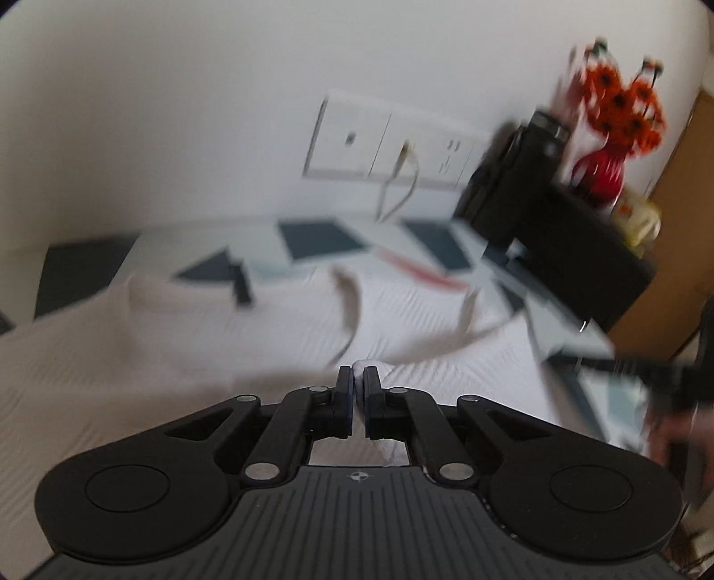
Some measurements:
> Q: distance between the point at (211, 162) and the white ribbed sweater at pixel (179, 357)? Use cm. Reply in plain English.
The distance from the point at (211, 162) to the white ribbed sweater at pixel (179, 357) is 19.5 cm.
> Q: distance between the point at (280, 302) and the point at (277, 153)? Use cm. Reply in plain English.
The distance from the point at (280, 302) to the point at (277, 153) is 15.9 cm.
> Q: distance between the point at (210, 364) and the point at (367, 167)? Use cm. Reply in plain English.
The distance from the point at (210, 364) to the point at (367, 167) is 28.8 cm.
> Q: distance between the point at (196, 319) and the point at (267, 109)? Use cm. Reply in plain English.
The distance from the point at (196, 319) to the point at (267, 109) is 20.5 cm.
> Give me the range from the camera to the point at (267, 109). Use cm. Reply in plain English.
From where the picture was taken, the point at (267, 109) is about 27.8 cm away.
